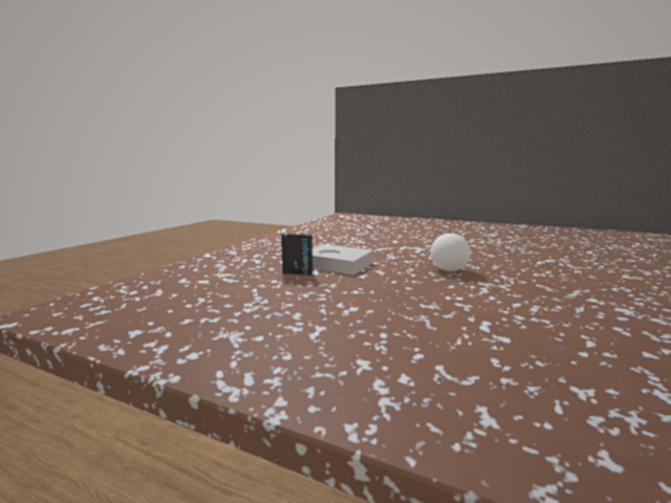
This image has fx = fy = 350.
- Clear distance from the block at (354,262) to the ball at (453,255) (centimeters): 9.1
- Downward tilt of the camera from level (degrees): 14
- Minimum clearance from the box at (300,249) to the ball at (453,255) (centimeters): 17.9
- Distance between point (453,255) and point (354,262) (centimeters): 14.1
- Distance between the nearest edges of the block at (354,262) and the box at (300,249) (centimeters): 2.3
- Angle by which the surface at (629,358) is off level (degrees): 0
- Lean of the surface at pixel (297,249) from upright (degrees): 0
